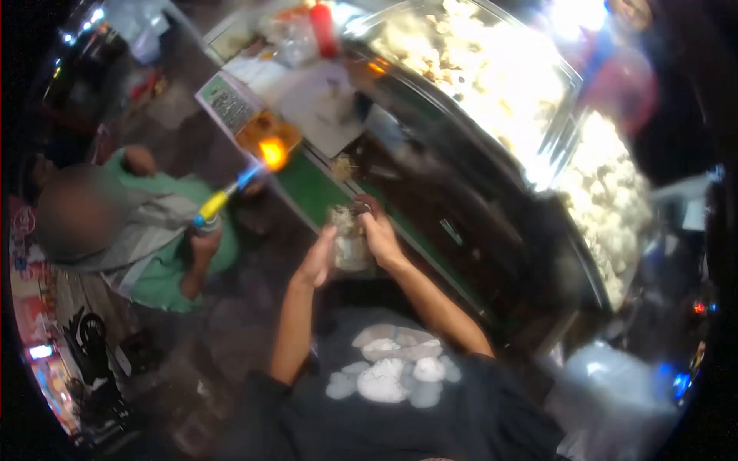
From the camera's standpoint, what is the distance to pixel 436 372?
0.875 feet

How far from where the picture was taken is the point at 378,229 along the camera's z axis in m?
0.424

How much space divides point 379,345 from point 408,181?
0.402 m

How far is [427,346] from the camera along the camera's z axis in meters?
0.323

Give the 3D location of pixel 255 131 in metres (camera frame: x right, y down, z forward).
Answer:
(-0.347, -0.308, 0.647)

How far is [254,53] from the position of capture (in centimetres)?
68.3

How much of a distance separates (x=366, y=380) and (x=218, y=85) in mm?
1050

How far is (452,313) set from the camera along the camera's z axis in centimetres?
39.2

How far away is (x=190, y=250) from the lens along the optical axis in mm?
530

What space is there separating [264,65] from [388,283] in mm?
872

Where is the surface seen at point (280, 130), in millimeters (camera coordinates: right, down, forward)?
(-244, -284, 609)

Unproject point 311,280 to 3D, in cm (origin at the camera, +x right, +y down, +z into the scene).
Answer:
(-10.4, 10.3, 44.8)

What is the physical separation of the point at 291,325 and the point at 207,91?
91.6 cm

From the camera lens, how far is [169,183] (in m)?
0.556

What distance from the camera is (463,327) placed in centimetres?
37.9

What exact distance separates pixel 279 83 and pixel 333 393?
84.5 centimetres

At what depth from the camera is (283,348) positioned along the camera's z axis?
0.394 m
